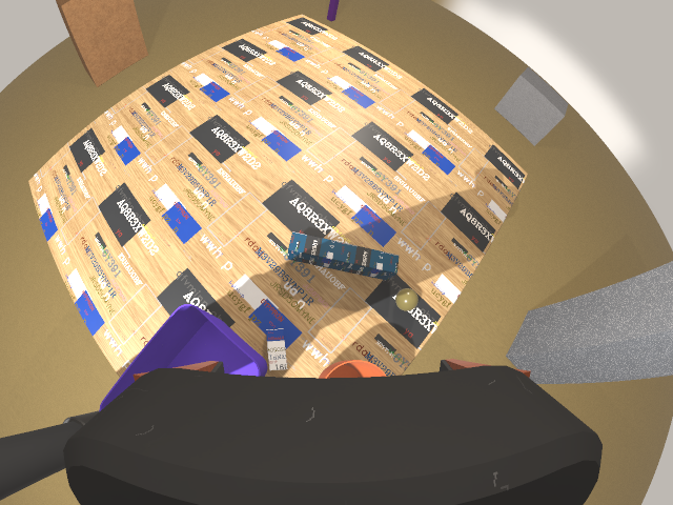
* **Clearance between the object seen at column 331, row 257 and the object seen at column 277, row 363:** 4.7 inches
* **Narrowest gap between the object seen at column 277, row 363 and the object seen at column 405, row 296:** 7.7 inches
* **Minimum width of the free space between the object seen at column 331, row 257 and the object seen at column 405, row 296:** 1.1 inches
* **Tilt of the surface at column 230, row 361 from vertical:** 90°
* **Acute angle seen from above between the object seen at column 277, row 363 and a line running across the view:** 83°
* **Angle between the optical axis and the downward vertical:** 22°
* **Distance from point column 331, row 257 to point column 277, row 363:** 7.5 inches
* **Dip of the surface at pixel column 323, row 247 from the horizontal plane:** 0°
